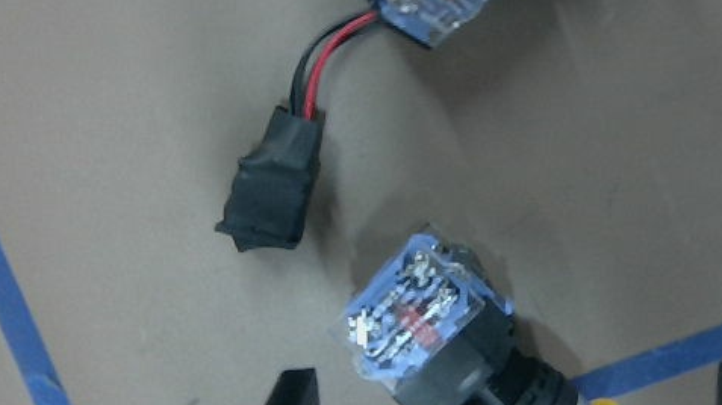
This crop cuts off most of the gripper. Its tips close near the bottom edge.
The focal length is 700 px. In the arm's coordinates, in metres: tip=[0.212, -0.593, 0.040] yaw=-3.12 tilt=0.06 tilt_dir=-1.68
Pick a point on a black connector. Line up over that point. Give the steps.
Black connector: at (267, 206)
Spot straight below the gripper: (509, 365)
Error right in the image ≈ -0.061 m
Error up in the image ≈ 0.039 m
Image right, in the arm's axes = (cos(yaw), sin(yaw)) = (cos(-3.12), sin(-3.12)) = (-1.000, -0.022)
Image up, in the arm's axes = (-sin(yaw), cos(yaw)) = (0.022, -1.000)
Move = error right × image right + error up × image up = -0.061 × (-1.000, -0.022) + 0.039 × (0.022, -1.000) = (0.062, -0.038) m
Goal = tip + move = (0.212, -0.593) + (0.062, -0.038) = (0.274, -0.631) m
Distance to move = √(0.062² + (-0.038)²) = 0.073 m
Lined up already (within 0.02 m)? 0.073 ≥ 0.02, so no
